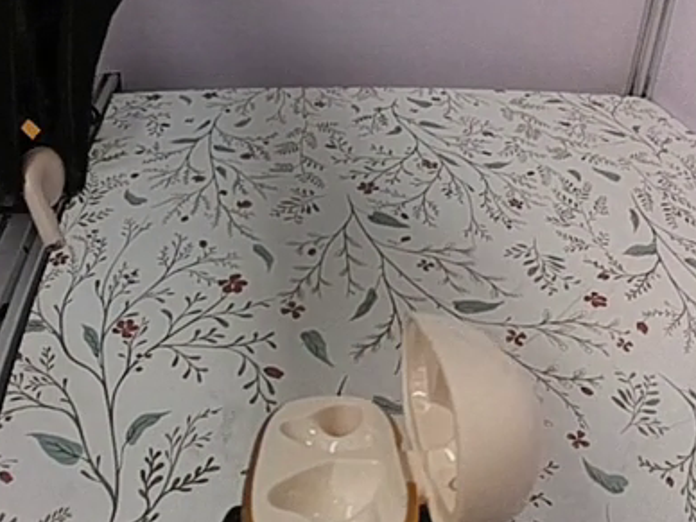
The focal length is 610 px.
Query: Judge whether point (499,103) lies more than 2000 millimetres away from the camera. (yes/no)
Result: No
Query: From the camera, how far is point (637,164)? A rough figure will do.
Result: 592 millimetres.
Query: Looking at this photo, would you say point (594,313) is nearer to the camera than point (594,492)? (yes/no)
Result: No
